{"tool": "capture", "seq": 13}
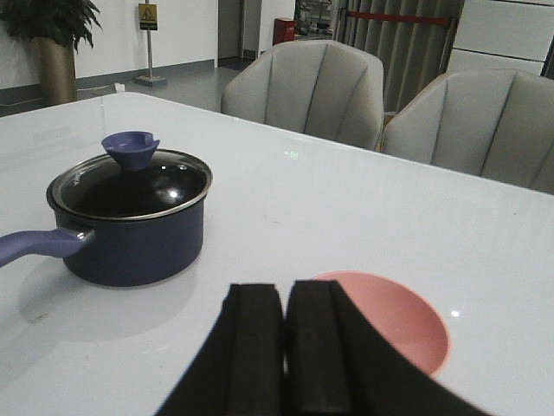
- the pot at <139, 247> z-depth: 42.4cm
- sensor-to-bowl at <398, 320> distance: 39.7cm
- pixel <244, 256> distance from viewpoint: 52.7cm
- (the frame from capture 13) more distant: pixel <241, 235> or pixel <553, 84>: pixel <553, 84>
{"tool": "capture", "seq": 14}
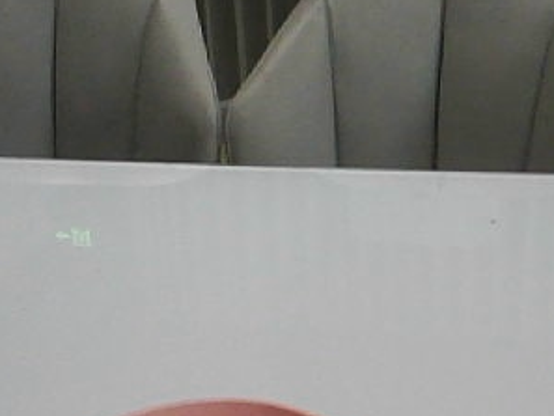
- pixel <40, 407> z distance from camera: 50.7cm
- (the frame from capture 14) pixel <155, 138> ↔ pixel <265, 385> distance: 67.6cm
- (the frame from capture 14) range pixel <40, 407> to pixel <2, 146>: 79.2cm
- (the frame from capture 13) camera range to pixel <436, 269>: 54.1cm
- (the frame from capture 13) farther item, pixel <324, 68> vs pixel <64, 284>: pixel <324, 68>
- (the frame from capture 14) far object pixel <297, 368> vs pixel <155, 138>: pixel <155, 138>
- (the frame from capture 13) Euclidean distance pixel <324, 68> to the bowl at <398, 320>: 97.3cm
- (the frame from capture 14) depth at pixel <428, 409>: 48.3cm
